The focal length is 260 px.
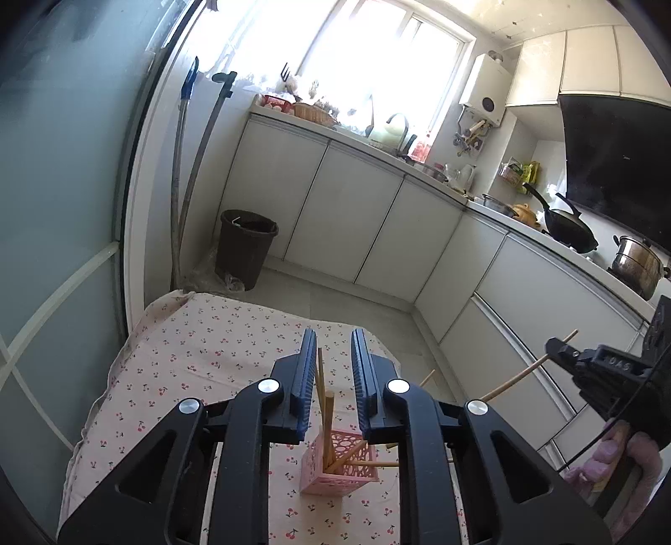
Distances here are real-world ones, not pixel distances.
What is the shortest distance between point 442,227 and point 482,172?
0.713 meters

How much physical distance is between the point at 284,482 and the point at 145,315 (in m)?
0.416

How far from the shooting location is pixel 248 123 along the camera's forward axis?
100.2cm

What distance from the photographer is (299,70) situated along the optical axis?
1405 mm

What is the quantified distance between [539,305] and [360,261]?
0.909m

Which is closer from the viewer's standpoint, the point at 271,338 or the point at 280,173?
the point at 271,338

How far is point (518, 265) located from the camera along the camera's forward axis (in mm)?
837

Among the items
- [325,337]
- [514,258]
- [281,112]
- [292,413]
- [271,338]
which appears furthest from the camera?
[281,112]

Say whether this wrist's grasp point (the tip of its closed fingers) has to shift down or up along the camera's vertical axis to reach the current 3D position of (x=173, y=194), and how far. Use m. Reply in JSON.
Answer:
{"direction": "up", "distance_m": 0.212}

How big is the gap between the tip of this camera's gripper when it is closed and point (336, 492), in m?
0.300

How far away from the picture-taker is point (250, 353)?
47.1 cm

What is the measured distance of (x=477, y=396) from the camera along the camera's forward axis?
0.822 meters

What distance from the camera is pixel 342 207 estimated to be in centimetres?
122.5

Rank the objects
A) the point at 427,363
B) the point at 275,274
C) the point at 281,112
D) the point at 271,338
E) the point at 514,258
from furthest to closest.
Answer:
the point at 275,274 → the point at 427,363 → the point at 281,112 → the point at 514,258 → the point at 271,338

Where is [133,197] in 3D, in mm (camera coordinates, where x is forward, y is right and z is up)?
(282, -296, 112)

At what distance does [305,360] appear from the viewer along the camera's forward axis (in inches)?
3.72

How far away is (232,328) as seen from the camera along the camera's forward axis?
1.685 feet

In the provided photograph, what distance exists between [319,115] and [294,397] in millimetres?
1319

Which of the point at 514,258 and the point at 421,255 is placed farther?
the point at 421,255

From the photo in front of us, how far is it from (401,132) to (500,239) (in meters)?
0.932

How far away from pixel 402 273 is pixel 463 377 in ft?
2.210

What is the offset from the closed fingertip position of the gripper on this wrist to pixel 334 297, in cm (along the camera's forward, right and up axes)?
(125.7, -0.8, -9.2)

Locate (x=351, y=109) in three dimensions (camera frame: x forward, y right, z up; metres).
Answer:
(1.507, 0.109, 1.122)

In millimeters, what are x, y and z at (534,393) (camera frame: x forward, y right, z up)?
(585, 648, -388)

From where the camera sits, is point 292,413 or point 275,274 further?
point 275,274

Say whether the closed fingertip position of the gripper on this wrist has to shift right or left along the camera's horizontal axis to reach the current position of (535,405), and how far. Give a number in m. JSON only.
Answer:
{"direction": "right", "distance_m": 0.641}

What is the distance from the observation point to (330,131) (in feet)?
3.428
